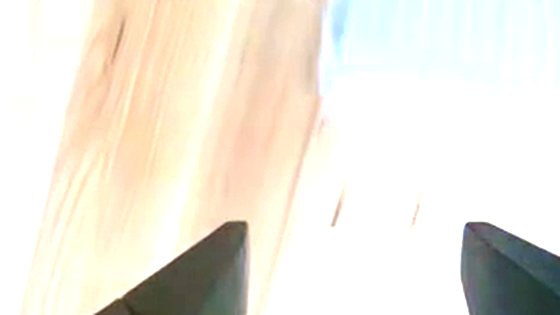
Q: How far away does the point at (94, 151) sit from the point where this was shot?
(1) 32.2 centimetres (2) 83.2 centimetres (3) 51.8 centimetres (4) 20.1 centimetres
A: 4
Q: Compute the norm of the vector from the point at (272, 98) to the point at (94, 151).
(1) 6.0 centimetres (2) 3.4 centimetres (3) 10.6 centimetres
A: 1
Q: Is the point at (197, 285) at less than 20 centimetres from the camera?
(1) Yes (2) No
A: 1
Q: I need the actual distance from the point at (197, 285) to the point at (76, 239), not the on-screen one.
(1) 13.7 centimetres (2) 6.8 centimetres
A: 1
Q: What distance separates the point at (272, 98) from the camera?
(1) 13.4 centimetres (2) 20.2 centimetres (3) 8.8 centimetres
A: 2
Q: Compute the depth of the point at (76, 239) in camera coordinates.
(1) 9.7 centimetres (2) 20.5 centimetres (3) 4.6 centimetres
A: 2
